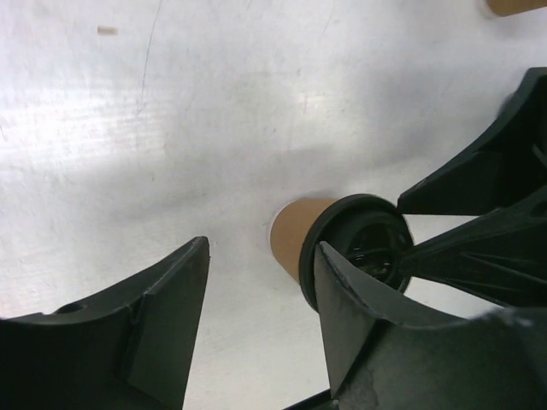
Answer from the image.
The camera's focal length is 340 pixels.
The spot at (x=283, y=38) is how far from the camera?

275 mm

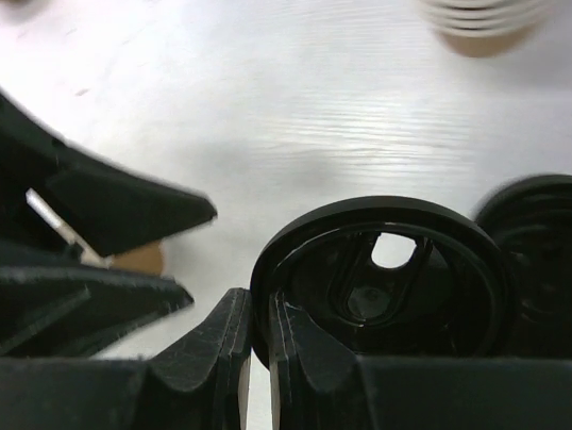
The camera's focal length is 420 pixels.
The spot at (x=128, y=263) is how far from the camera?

360 mm

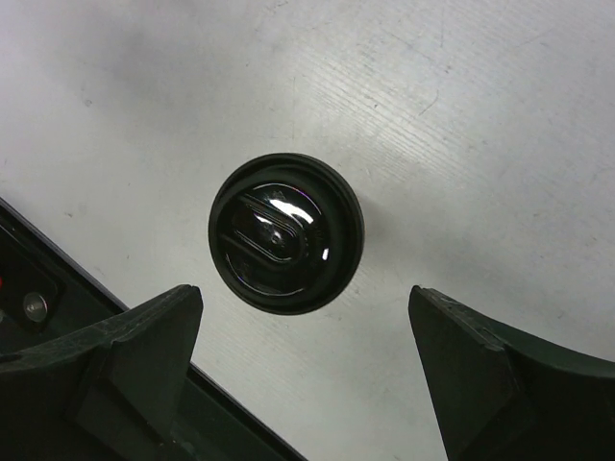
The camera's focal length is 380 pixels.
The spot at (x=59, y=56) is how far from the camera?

342 mm

